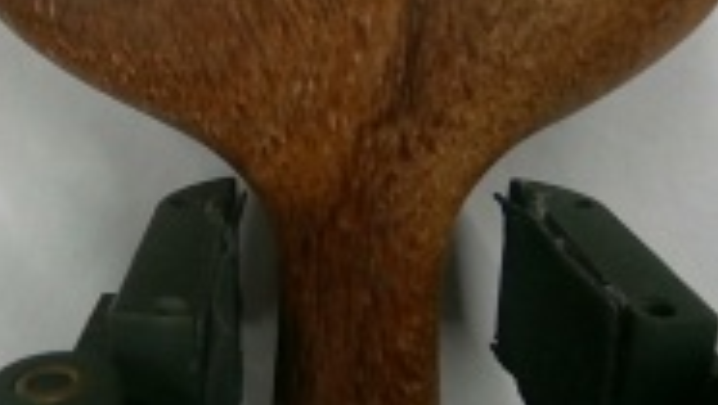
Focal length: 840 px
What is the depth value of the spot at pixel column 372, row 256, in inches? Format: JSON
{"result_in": 2.8}
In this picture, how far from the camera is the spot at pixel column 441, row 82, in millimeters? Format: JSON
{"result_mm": 66}
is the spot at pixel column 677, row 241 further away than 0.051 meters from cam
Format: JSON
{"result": true}
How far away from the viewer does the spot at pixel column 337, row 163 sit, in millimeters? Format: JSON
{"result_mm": 68}
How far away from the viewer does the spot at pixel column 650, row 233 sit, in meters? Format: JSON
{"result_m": 0.122}
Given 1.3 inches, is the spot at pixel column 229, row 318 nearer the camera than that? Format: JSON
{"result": false}
